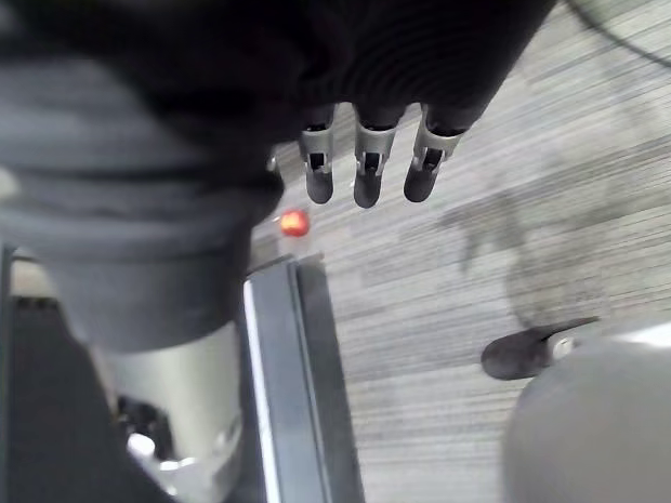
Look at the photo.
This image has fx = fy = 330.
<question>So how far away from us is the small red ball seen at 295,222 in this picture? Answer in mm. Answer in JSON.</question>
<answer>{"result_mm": 686}</answer>
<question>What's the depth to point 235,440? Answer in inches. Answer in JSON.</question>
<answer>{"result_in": 3.9}</answer>
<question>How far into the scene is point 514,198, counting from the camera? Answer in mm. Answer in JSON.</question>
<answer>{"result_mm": 573}</answer>
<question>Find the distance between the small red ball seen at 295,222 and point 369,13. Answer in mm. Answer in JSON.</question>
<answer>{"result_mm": 636}</answer>
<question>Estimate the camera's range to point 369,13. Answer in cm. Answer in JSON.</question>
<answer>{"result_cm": 5.7}</answer>
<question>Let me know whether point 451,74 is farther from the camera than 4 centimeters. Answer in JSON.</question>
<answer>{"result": true}</answer>
